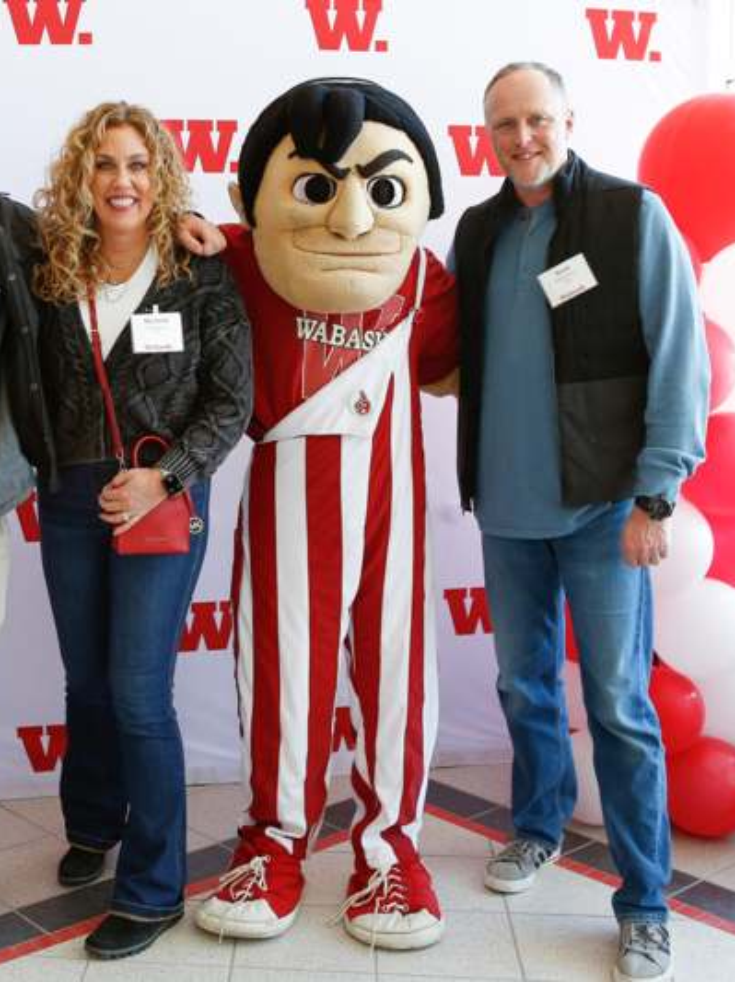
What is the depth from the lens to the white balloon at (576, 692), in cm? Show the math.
Edge pixels: (569, 660), (578, 732)
Real size across the line of sight ≈ 17.3 cm
Size in pixels = √((578 - 569)² + (732 - 660)²) = 73 px
Focal length ≈ 1340 px
Depth = focal length × real size / size in pixels = 1340 × 17.3 / 73 = 317.6 cm
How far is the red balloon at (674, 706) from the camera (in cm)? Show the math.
Edge pixels: (659, 660), (683, 750)
Real size across the line of sight ≈ 21.4 cm
Size in pixels = √((683 - 659)² + (750 - 660)²) = 93 px
Depth = focal length × real size / size in pixels = 1340 × 21.4 / 93 = 308.3 cm
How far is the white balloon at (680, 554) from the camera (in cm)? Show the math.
Edge pixels: (686, 501), (659, 598)
Real size across the line of sight ≈ 22.7 cm
Size in pixels = √((686 - 659)² + (598 - 501)²) = 101 px
Depth = focal length × real size / size in pixels = 1340 × 22.7 / 101 = 301.2 cm
